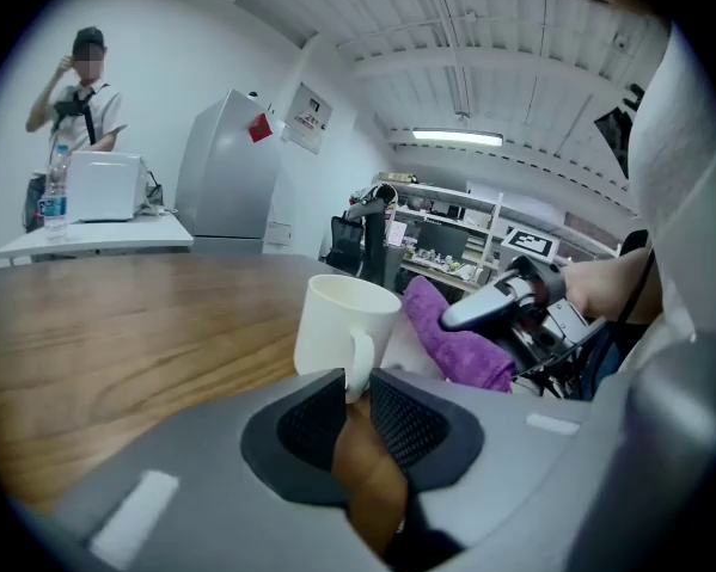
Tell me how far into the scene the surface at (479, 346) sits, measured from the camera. Around 0.14 m
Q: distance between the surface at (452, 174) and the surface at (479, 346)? Around 4.17 m
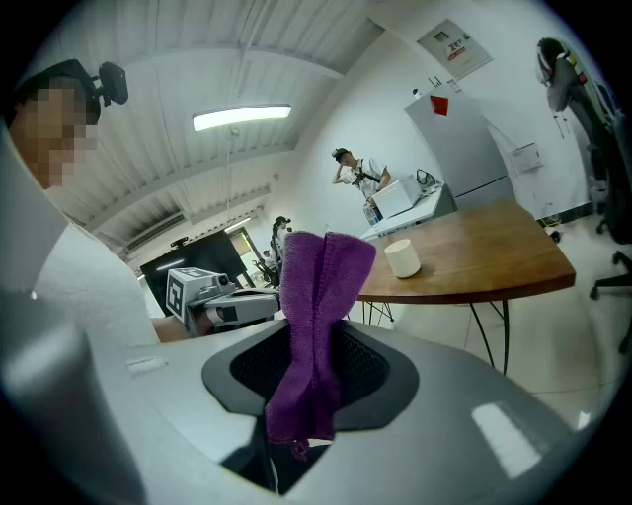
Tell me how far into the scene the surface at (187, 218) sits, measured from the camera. Around 2.57 m
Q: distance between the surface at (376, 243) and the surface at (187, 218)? Around 3.59 m
